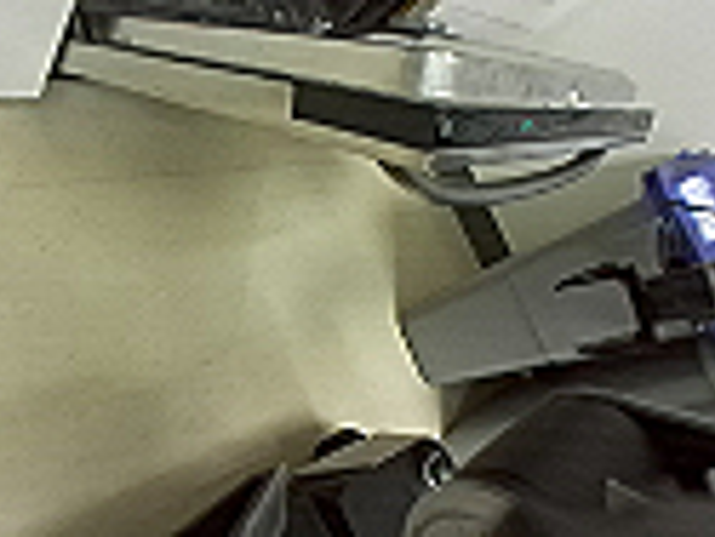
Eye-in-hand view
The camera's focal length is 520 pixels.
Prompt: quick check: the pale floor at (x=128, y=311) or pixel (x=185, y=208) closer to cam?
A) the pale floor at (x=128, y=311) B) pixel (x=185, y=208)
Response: A

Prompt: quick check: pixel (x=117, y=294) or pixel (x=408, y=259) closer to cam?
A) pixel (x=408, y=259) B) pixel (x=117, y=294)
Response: B

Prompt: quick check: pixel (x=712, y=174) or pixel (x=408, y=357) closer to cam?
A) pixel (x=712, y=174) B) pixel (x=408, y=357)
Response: A

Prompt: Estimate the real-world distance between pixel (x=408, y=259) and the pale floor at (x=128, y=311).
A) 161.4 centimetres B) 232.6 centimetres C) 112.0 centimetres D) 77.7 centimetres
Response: D

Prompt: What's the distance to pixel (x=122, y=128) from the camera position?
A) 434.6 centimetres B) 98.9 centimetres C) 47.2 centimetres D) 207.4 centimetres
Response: B

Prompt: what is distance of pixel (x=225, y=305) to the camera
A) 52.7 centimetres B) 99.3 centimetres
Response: B

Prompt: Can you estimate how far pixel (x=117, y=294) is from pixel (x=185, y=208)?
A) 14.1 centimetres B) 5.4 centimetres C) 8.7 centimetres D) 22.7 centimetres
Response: D

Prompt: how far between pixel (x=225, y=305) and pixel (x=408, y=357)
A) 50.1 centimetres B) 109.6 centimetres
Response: A

